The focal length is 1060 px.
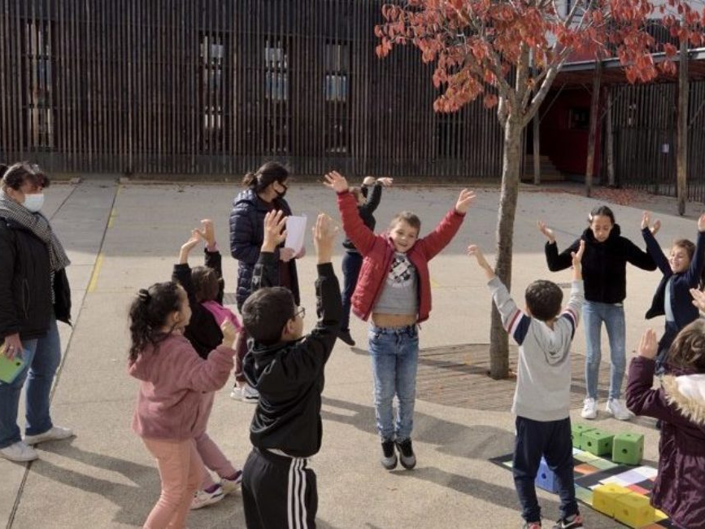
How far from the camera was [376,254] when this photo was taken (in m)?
5.78

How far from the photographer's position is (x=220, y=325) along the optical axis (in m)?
5.49

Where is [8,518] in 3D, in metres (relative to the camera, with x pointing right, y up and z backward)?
(-1.61, -1.21, -5.33)

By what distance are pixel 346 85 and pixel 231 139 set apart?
3211 millimetres

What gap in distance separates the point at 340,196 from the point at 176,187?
19269 millimetres

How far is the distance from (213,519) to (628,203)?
19252 millimetres

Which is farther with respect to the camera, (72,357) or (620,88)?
(620,88)

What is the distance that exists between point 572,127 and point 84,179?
13220mm

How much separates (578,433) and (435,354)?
276cm

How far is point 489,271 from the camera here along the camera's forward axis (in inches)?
199

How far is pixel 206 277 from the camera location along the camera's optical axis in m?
5.46

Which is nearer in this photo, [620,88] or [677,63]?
[677,63]

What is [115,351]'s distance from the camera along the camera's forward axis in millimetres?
8774

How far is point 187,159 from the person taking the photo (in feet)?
87.5

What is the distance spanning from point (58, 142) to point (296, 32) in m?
6.17

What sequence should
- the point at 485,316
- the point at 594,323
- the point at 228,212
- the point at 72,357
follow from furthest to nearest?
the point at 228,212 > the point at 485,316 > the point at 72,357 > the point at 594,323

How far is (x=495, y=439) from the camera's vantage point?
6349 mm

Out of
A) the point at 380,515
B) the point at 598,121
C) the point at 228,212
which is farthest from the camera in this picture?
the point at 598,121

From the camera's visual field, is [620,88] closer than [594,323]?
No

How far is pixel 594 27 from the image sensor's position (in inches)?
307

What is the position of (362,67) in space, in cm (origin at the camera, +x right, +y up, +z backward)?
(27, 502, -2722)

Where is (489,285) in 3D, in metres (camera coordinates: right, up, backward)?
(0.66, -0.10, -5.06)

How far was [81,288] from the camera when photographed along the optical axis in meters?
11.6
